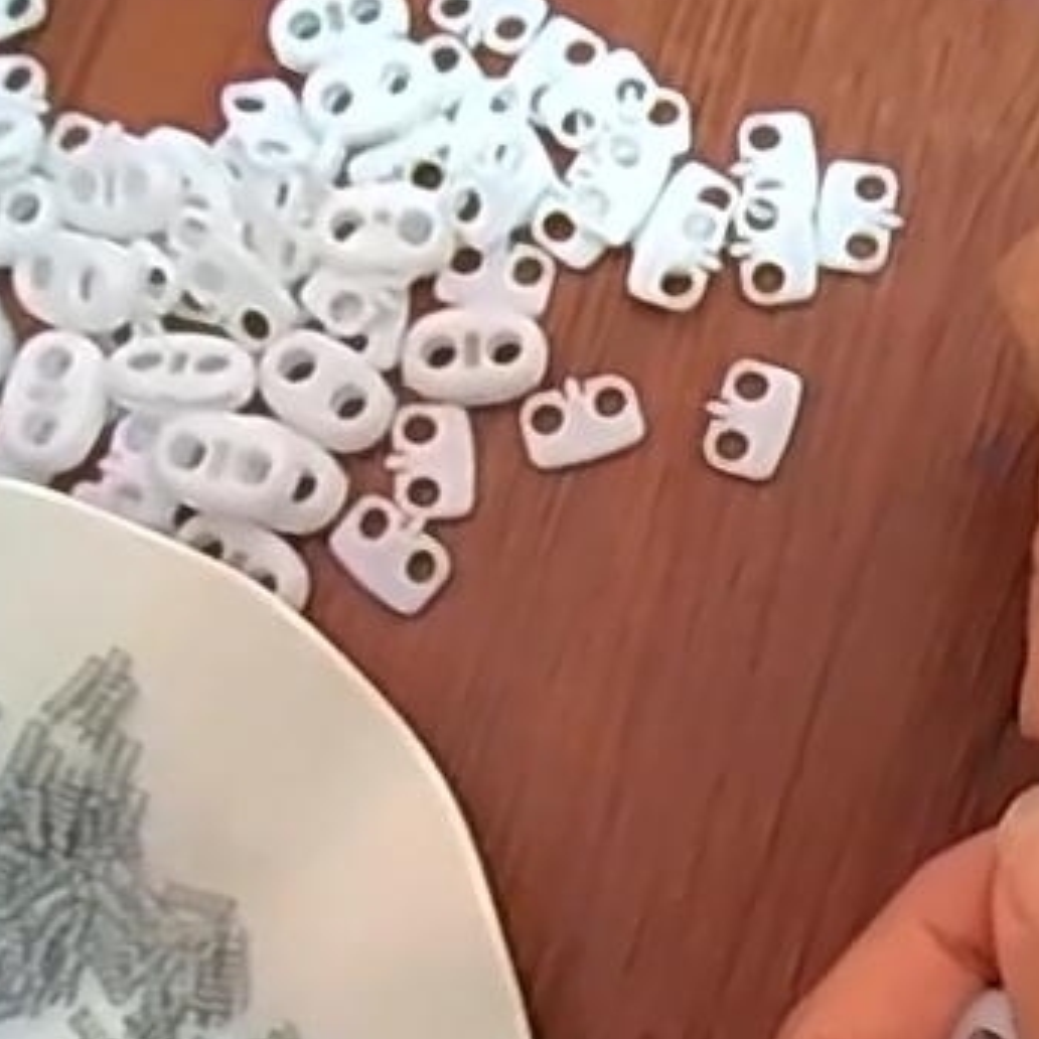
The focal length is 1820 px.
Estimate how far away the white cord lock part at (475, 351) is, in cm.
28.7
